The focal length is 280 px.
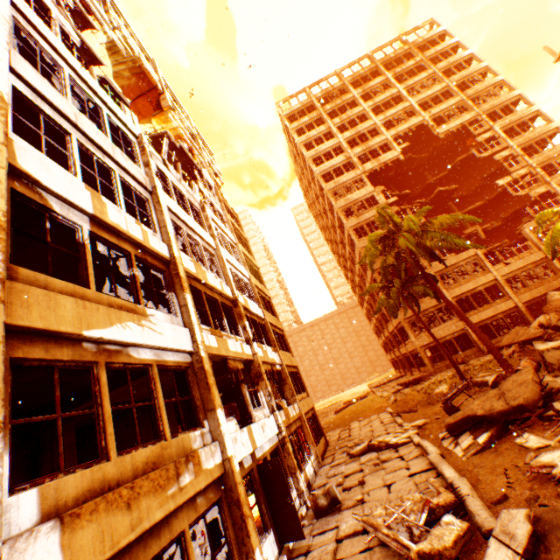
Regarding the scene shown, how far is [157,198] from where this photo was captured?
9.93 metres

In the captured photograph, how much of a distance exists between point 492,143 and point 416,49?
1735cm

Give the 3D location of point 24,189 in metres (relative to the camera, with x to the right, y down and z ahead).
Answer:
(-4.53, -1.61, 4.97)

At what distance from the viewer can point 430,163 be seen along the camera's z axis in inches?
1543

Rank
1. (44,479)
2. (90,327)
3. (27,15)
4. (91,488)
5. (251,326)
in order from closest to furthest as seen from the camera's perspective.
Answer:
(44,479) < (91,488) < (90,327) < (27,15) < (251,326)

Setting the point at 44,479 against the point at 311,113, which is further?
the point at 311,113

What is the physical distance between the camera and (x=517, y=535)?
10.4ft

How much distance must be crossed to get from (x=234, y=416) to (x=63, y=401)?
35232 millimetres

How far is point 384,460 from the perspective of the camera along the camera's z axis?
38.1ft

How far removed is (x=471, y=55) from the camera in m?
36.4

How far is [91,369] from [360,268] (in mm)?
34538

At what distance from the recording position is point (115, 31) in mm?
15273

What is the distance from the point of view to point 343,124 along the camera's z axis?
39.2 m

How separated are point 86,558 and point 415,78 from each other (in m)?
49.9

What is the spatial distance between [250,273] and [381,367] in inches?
2297

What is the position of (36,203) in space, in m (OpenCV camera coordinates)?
(-4.47, -1.40, 5.13)

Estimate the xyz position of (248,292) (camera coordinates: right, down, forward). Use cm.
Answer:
(-205, 81, 1798)

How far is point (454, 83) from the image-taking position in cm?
3575

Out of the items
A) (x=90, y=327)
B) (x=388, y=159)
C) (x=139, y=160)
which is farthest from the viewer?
(x=388, y=159)

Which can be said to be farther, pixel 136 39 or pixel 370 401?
pixel 370 401

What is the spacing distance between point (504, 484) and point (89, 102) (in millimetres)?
15855

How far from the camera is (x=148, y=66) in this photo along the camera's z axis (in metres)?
19.2

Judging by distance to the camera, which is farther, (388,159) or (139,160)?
(388,159)
